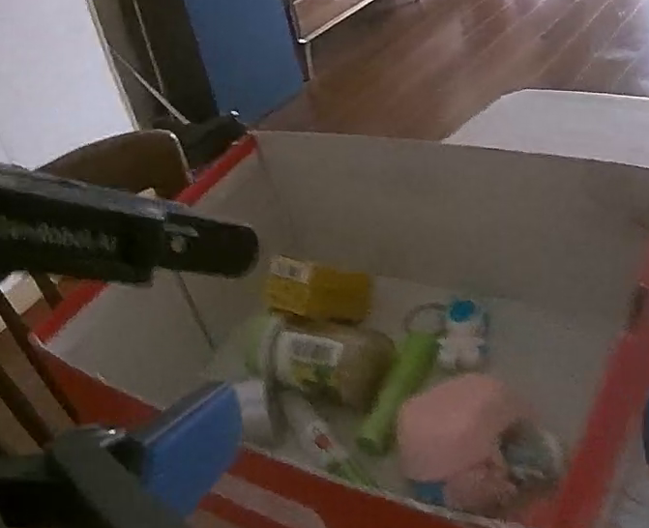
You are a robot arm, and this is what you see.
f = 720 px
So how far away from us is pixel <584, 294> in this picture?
0.41m
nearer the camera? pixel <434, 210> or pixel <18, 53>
Pixel <434, 210>
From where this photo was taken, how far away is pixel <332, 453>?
0.37m
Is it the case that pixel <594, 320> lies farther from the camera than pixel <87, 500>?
Yes
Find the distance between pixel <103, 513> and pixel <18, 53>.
1.99m
